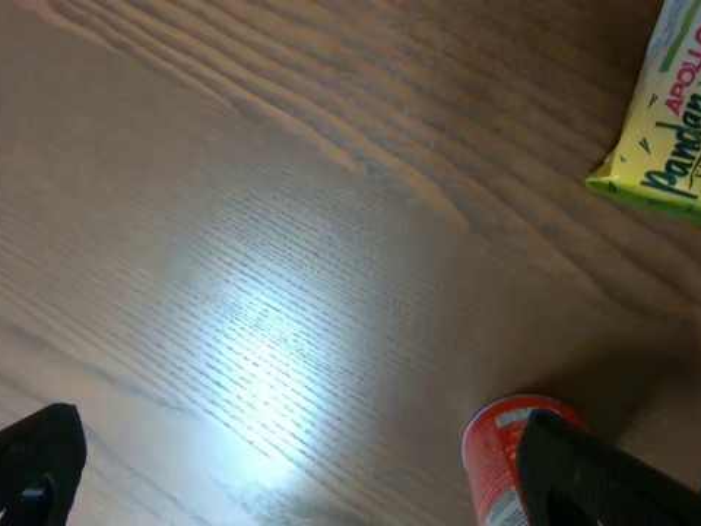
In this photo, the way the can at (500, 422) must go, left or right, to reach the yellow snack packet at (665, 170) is right.
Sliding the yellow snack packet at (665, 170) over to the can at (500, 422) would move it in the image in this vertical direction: down.
